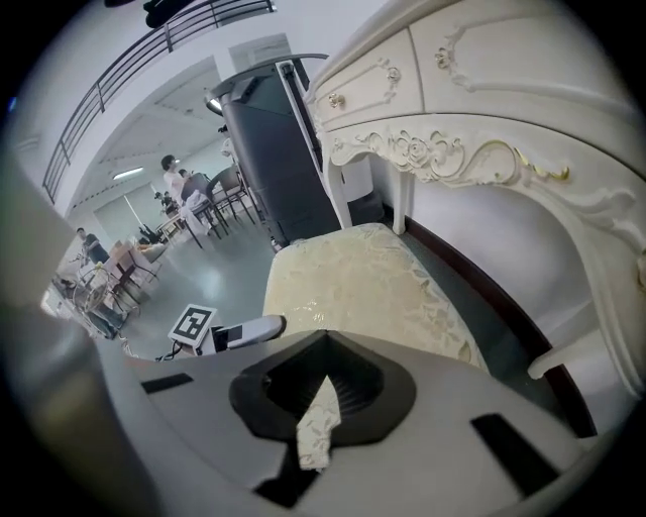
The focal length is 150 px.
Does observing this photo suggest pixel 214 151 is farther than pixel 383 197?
Yes

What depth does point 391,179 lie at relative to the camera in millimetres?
806

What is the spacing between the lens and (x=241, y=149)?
0.595m

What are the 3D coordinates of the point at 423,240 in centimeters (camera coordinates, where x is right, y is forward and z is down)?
(53.6, 76.7, -10.1)

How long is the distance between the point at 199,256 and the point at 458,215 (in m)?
2.296

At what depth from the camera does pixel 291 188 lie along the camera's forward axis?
0.728 meters

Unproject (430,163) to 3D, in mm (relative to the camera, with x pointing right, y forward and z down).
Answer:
(131, 153, -121)

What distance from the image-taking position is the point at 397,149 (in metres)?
0.195

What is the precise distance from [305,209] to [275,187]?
0.196 meters

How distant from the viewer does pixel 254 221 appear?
172.9 centimetres

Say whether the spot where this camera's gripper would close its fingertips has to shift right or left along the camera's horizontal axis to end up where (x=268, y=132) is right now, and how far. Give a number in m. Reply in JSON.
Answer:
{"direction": "left", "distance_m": 0.257}

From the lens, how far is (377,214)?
95.2cm

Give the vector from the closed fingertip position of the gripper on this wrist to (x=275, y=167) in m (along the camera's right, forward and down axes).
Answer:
(-0.245, 0.550, -0.499)

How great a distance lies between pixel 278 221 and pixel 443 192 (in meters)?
0.823

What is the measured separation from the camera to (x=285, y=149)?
2.030 ft

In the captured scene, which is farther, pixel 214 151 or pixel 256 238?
pixel 214 151

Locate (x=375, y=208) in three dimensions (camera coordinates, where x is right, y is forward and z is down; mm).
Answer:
(313, 927, -323)

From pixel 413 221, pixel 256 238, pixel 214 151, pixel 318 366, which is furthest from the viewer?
pixel 214 151

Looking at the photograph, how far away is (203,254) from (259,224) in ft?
2.558

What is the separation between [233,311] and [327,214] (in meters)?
0.802

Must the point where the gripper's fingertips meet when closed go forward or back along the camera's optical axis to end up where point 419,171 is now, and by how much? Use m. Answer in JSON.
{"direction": "forward", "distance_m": 0.073}

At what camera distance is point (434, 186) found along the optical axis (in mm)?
569

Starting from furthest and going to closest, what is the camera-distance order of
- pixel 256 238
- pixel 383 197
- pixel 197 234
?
1. pixel 197 234
2. pixel 256 238
3. pixel 383 197

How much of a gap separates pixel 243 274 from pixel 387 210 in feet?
3.698

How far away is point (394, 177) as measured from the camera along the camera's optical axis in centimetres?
69.2

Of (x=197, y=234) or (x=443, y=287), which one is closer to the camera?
(x=443, y=287)

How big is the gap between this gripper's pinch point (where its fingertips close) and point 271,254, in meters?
1.118
